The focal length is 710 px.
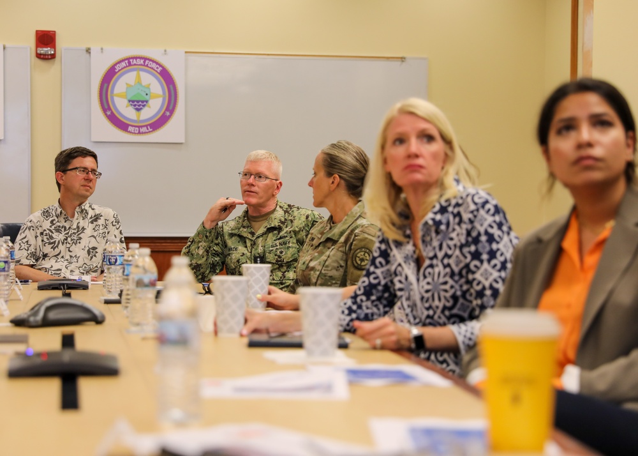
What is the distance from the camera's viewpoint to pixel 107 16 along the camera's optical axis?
509 cm

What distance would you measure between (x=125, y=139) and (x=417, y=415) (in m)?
4.49

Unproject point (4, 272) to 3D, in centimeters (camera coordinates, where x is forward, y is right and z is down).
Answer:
(245, -108, 15)

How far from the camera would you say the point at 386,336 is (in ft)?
5.17

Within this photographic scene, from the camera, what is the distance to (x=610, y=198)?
1.59m

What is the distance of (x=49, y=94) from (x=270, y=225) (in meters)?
2.33

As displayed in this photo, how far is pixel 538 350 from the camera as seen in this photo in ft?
2.40

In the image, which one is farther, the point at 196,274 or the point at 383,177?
the point at 196,274

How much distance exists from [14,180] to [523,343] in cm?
488

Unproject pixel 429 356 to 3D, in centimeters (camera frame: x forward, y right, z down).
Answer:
(171, 27, 31)

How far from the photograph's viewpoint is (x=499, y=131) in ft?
17.9

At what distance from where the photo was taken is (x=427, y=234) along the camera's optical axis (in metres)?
1.85

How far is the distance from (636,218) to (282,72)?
4.04 metres

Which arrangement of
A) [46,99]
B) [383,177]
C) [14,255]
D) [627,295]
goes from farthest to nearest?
1. [46,99]
2. [14,255]
3. [383,177]
4. [627,295]

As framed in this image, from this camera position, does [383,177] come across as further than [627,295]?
Yes

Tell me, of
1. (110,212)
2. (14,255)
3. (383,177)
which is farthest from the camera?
(110,212)

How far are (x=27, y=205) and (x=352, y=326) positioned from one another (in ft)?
12.4

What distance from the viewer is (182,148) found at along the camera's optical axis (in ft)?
17.0

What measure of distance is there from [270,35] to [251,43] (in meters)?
0.16

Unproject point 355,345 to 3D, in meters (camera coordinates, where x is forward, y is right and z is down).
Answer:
(1.64, 0.08, 0.27)

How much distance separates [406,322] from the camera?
1.88 metres

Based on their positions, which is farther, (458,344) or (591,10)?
(591,10)

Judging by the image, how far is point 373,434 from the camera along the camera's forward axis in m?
0.88
